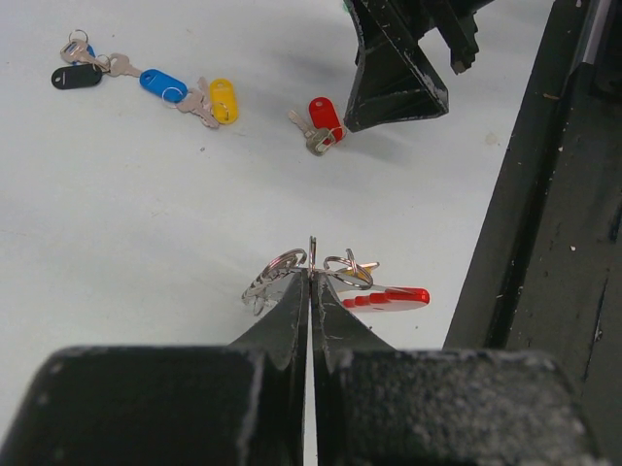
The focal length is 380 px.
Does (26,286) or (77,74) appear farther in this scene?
(77,74)

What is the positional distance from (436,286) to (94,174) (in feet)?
0.994

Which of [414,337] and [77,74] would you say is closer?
[414,337]

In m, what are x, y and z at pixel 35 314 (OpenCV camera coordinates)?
(-0.218, 0.061, 0.293)

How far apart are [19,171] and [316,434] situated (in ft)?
1.238

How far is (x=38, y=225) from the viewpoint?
0.313m

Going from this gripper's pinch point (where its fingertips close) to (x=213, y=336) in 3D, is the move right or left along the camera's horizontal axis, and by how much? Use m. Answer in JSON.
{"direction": "left", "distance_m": 0.075}

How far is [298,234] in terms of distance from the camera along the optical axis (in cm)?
31.1

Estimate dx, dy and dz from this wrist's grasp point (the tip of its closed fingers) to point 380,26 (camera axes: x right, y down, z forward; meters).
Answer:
(0.038, -0.131, 0.055)

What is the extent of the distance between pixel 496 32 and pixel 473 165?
0.487ft

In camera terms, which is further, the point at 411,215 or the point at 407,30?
the point at 411,215

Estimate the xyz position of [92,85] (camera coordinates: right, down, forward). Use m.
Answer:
(-0.207, -0.140, 0.350)

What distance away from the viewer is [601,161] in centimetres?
32.9

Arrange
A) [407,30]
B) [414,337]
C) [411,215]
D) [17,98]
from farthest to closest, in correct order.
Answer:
[17,98] → [411,215] → [414,337] → [407,30]

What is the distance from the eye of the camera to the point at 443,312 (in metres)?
0.295

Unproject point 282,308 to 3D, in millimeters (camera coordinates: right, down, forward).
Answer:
(-9, 20, 105)

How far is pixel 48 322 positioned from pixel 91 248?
0.065m

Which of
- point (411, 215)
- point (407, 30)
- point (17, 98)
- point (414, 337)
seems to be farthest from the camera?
point (17, 98)

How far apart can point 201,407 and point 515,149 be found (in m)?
0.373

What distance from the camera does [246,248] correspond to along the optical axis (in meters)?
0.308

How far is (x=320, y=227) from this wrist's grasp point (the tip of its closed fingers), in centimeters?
16.5

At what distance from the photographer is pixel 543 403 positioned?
0.104ft

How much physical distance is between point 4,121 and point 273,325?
0.388m

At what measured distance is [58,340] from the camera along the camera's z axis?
28.8 cm

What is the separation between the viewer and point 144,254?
0.306 metres

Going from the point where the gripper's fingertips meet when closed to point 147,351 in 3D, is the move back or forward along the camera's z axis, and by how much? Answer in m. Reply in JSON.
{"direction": "back", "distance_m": 0.114}

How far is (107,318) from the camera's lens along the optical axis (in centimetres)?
29.3
